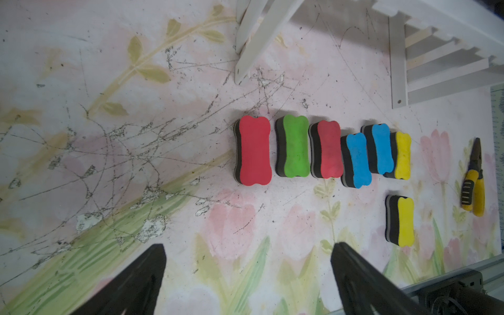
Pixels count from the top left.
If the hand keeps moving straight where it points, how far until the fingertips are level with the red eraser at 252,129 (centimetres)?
Estimated 12.2cm.
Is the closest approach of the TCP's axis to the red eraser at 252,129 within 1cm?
no
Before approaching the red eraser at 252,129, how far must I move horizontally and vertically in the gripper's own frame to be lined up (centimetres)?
Move the gripper 0.5cm to the right and 2.3cm up.
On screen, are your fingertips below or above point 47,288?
The fingertips appear above point 47,288 in the 2D image.
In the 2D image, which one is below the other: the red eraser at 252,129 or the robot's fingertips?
The robot's fingertips appear below the red eraser at 252,129 in the 2D image.
